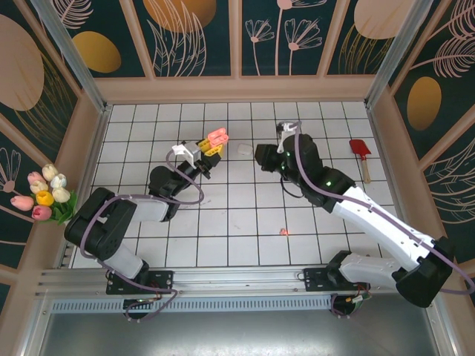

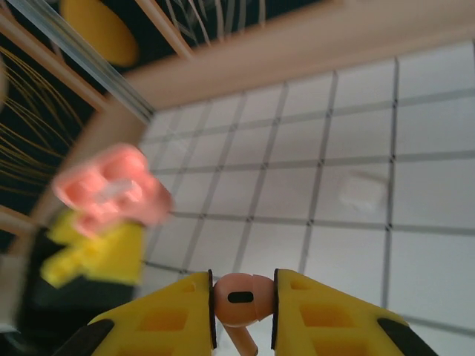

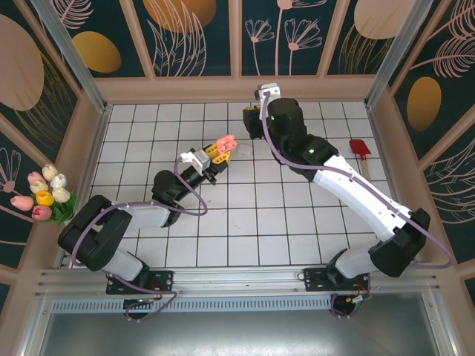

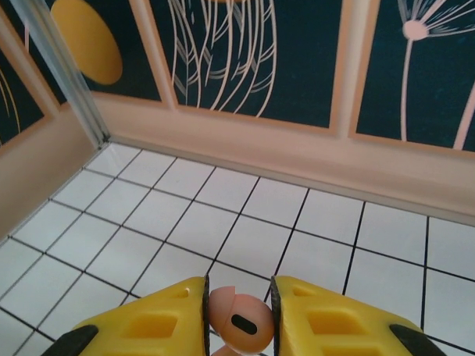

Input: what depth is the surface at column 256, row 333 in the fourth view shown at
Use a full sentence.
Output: The surface at column 256, row 333 in the fourth view shown has a depth from the camera of 85mm.
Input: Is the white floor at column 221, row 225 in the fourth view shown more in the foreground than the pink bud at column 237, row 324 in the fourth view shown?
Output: No.
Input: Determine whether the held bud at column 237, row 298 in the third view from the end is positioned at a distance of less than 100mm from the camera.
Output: Yes.
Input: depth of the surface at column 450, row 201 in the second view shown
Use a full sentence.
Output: The distance from the camera to the surface at column 450, row 201 in the second view shown is 334mm.
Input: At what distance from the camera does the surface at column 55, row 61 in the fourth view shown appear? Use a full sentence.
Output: The depth of the surface at column 55, row 61 in the fourth view shown is 665mm.
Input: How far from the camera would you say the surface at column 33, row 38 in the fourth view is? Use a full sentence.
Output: The camera is separated from the surface at column 33, row 38 in the fourth view by 622mm.
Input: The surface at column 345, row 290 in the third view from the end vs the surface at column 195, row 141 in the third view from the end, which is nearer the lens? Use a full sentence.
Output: In the depth comparison of the surface at column 345, row 290 in the third view from the end and the surface at column 195, row 141 in the third view from the end, the closer one is the surface at column 345, row 290 in the third view from the end.
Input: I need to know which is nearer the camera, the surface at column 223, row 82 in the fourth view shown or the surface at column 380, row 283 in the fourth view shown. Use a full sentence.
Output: From the camera's viewpoint, the closer of the surface at column 223, row 82 in the fourth view shown and the surface at column 380, row 283 in the fourth view shown is the surface at column 380, row 283 in the fourth view shown.
